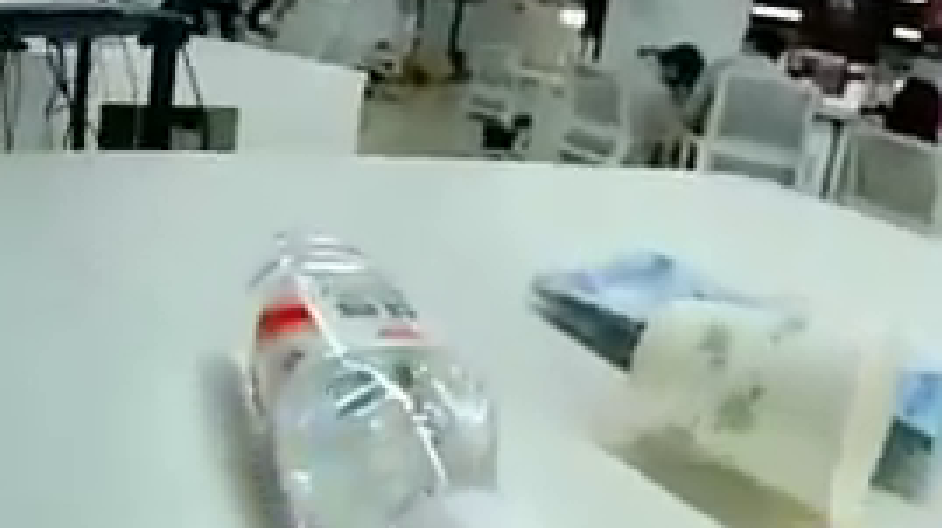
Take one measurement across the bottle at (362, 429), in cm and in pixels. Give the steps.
True size ≈ 6.0 cm
Opposite edges: (269, 460), (486, 390)
Apparent size = √((486 - 269)² + (460 - 390)²) = 228 px
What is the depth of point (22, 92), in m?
1.398
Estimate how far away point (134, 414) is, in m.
0.231
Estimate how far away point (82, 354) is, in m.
0.261
